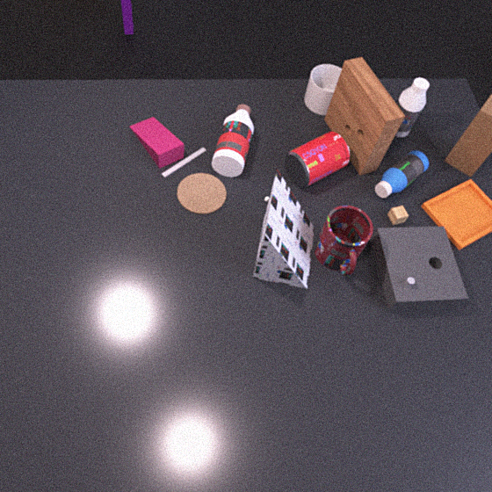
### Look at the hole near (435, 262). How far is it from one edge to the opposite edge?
2.4 centimeters

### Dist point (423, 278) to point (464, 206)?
23.0 centimeters

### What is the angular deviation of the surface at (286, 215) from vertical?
33°

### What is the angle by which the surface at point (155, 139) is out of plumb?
72°

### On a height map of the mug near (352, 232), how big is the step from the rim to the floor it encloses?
8.5 centimeters

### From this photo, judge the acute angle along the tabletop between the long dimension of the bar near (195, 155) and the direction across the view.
44°

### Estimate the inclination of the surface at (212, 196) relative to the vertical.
90°

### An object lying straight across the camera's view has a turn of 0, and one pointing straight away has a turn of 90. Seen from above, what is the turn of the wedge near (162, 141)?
56°

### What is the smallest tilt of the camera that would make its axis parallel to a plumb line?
30°

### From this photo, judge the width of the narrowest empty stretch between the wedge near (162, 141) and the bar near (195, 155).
0.6 centimeters

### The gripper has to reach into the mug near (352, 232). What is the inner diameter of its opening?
7.1 centimeters

